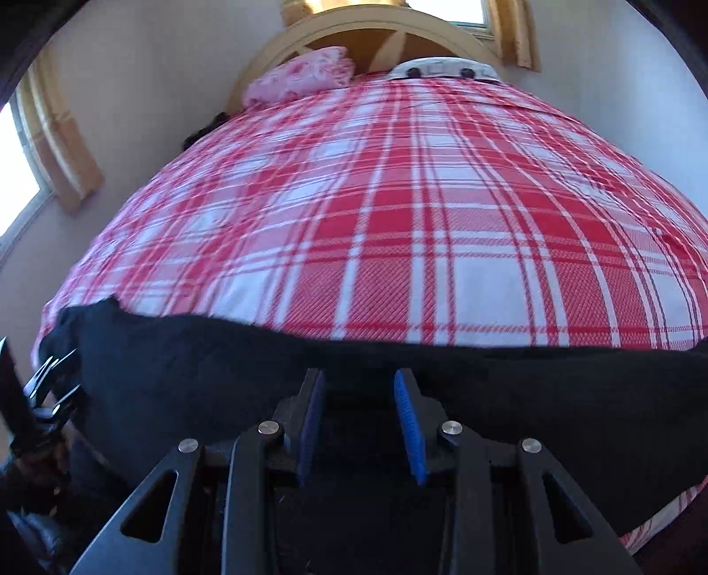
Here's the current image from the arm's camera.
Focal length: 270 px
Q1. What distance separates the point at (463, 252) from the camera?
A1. 6.2 in

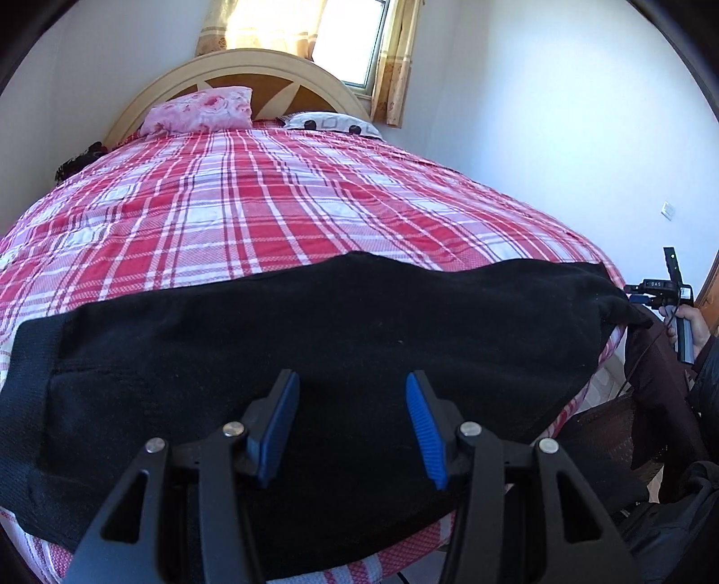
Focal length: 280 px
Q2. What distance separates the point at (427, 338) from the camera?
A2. 5.9 in

